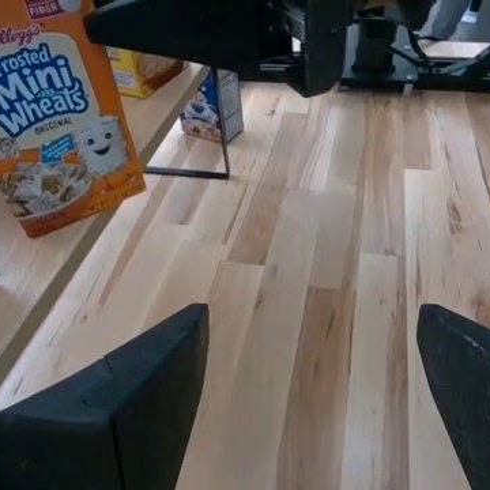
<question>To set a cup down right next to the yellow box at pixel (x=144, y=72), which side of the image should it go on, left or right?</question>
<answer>left</answer>
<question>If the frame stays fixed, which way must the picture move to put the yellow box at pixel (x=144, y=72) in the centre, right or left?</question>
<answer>right</answer>
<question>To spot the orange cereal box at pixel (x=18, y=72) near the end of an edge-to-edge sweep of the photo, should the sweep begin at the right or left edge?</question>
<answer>right</answer>
